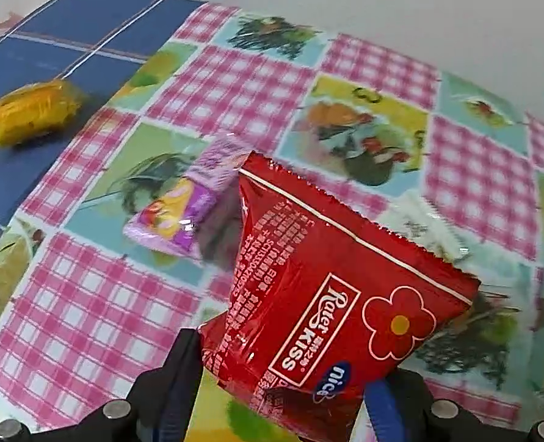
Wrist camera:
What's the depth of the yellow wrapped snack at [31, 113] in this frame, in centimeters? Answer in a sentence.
The yellow wrapped snack at [31, 113] appears at a camera distance of 26.2cm.
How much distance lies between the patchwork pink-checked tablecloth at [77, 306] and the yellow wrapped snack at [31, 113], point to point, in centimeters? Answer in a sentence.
The distance from the patchwork pink-checked tablecloth at [77, 306] to the yellow wrapped snack at [31, 113] is 17.1cm.
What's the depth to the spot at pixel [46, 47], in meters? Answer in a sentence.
Relative to the camera, the spot at pixel [46, 47] sits at a depth of 0.376m.
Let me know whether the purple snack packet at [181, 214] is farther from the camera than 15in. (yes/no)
no
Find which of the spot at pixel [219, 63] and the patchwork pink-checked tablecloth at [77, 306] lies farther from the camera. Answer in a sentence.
Between the spot at pixel [219, 63] and the patchwork pink-checked tablecloth at [77, 306], the greater distance from the camera belongs to the spot at pixel [219, 63].
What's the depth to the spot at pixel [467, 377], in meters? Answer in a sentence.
The spot at pixel [467, 377] has a depth from the camera of 0.216m.
